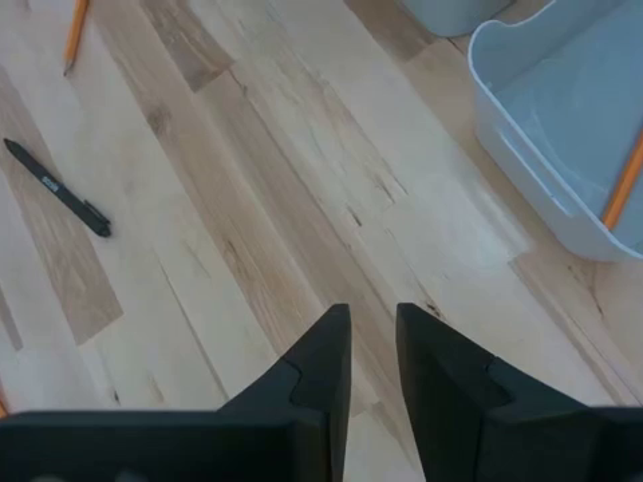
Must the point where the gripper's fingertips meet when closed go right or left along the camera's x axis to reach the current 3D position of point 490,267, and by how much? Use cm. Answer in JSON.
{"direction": "right", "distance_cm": 9.1}

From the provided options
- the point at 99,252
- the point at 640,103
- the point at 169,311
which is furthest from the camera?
the point at 99,252

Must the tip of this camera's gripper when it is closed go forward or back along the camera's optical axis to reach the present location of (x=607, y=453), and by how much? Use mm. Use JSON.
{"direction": "back", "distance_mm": 73}

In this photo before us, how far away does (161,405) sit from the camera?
306 millimetres

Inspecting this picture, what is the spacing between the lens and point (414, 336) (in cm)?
8.6

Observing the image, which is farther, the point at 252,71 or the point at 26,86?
the point at 26,86

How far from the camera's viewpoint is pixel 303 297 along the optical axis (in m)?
0.292

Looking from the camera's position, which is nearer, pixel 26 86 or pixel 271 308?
pixel 271 308

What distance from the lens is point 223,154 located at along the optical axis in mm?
325

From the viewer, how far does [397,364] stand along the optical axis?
0.269 metres

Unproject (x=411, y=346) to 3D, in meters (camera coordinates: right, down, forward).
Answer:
(0.018, 0.021, 0.087)

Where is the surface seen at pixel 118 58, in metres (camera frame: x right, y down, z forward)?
(-0.169, -0.153, 0.365)

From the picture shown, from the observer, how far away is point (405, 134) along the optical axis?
291 millimetres

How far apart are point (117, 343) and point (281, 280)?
0.136 metres

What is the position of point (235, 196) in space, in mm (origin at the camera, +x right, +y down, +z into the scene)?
(-62, -32, 317)

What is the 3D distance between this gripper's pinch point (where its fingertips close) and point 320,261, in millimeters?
184

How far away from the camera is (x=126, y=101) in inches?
13.99

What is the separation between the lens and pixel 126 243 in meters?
0.334

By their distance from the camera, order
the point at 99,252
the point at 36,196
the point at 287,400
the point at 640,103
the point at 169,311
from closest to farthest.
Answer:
the point at 287,400
the point at 640,103
the point at 169,311
the point at 99,252
the point at 36,196

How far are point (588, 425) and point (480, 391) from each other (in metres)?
0.026

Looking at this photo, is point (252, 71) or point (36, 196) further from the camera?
point (36, 196)

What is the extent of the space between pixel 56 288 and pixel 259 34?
254mm

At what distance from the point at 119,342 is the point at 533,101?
0.331 metres

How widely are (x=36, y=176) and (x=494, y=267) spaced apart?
36.0 cm

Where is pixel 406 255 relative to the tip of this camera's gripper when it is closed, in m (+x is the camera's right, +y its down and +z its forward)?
(0.042, -0.010, 0.170)

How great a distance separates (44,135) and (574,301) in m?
0.421

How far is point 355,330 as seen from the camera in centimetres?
27.9
